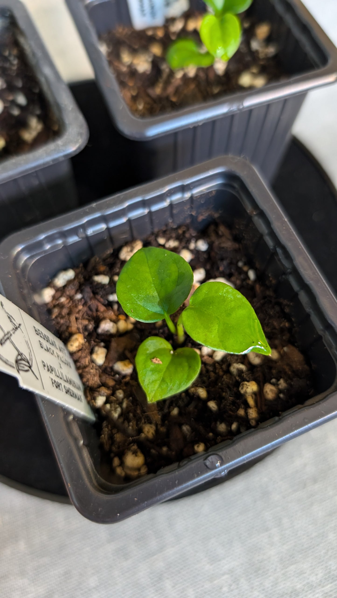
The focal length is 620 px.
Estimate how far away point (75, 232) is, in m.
0.220
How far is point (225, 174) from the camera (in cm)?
22.4
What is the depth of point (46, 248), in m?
0.218
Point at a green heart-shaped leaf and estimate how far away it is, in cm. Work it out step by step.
Pixel: (224, 320)
Edges: (190, 298), (270, 351)
Apparent size = √((270 - 190)² + (351 - 298)²) = 96 px
Actual size ≈ 2.8 cm
Distance from the camera = focal length · actual size / apparent size = 620 · 2.8 / 96 = 18.1 cm
